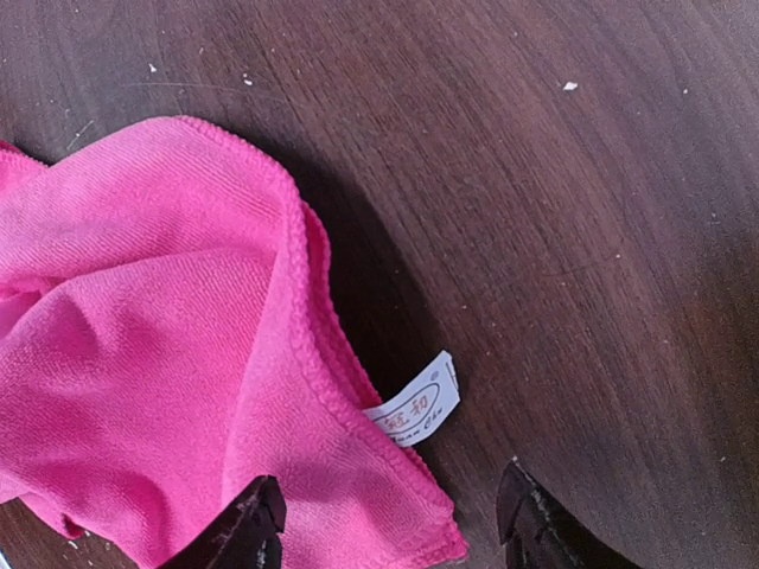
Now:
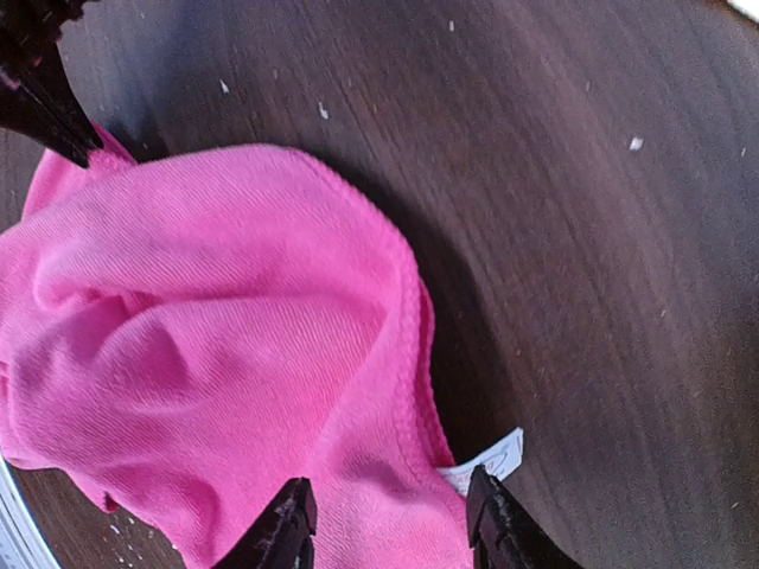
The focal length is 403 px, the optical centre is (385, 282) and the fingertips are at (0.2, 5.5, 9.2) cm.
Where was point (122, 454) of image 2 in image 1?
[47, 446]
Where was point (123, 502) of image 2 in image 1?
[66, 506]
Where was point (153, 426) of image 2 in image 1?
[74, 411]
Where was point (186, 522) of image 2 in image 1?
[134, 525]
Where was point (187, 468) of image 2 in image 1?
[123, 464]
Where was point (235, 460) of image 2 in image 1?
[169, 448]
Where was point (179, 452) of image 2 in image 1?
[110, 445]
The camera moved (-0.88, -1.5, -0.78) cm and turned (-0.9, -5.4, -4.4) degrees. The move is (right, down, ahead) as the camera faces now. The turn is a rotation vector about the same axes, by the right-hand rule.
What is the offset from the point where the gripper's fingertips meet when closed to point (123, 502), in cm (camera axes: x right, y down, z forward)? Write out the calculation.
Same point in image 1: (66, 506)
Lens distortion: large, but it mostly cancels out here
Without the rotation = (66, 506) rotated by (0.9, 5.4, 4.4) degrees = (111, 461)
Disparity in y = 461 - 502 = -41 px
Pixels from centre = 461 - 282 = 179 px
Depth = (focal length * move down - pixels from centre * move ahead) / disparity = (403 * (-1.5) - 179 * (-0.78)) / (-41) = (-604.5 - (-139.62)) / (-41) = -464.88 / (-41) = 11.3 cm
Right of the camera ~ -9.8 cm
Down from the camera ~ 8.2 cm
Offset = (right, down, depth) - fingertips = (-9.8, 8.2, 11.3) - (0.2, 5.5, 9.2) = (-10.0, 2.7, 2.1) cm
Between the fingers? no
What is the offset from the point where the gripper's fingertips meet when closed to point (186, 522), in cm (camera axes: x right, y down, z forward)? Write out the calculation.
Same point in image 1: (134, 525)
Lens distortion: large, but it mostly cancels out here
Without the rotation = (134, 525) rotated by (0.9, 5.4, 4.4) degrees = (170, 487)
Disparity in y = 487 - 522 = -35 px
Pixels from centre = 487 - 282 = 205 px
Depth = (focal length * move down - pixels from centre * move ahead) / disparity = (403 * (-1.5) - 205 * (-0.78)) / (-35) = (-604.5 - (-159.9)) / (-35) = -444.6 / (-35) = 12.7 cm
Right of the camera ~ -7.9 cm
Down from the camera ~ 9.6 cm
Offset = (right, down, depth) - fingertips = (-7.9, 9.6, 12.7) - (0.2, 5.5, 9.2) = (-8.1, 4.1, 3.5) cm
Between the fingers? no
